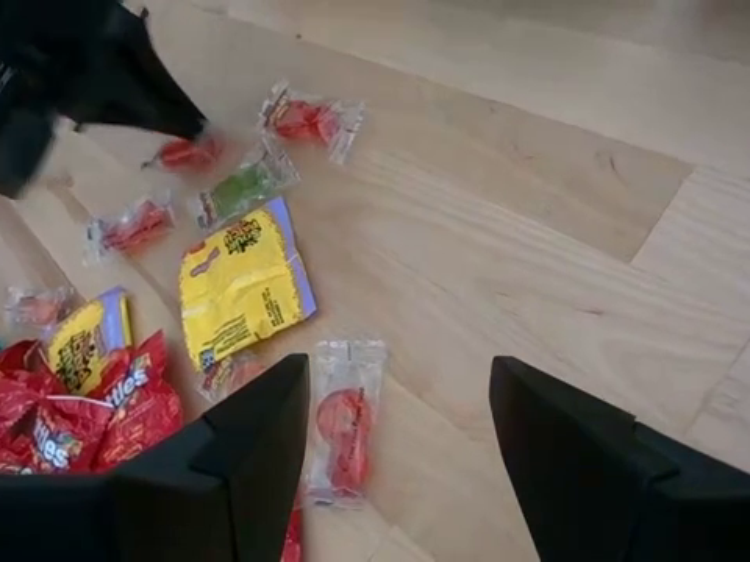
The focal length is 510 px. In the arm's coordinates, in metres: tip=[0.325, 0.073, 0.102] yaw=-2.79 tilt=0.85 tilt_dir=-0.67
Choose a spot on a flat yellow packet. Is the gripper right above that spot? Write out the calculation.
Flat yellow packet: at (244, 286)
Spot straight below the gripper: (525, 411)
Error right in the picture ≈ -0.137 m
Error up in the picture ≈ 0.071 m
Picture right, in the arm's axes = (cos(yaw), sin(yaw)) = (cos(-2.79), sin(-2.79)) = (-0.939, -0.344)
Picture up, in the arm's axes = (-sin(yaw), cos(yaw)) = (0.344, -0.939)
Move = error right × picture right + error up × picture up = -0.137 × (-0.939, -0.344) + 0.071 × (0.344, -0.939) = (0.153, -0.020) m
New position = tip + move = (0.325, 0.073) + (0.153, -0.020) = (0.478, 0.053) m
Distance to move = √(0.153² + (-0.020)²) = 0.154 m
Lined up (within 0.02 m)? 0.154 ≥ 0.02, so no
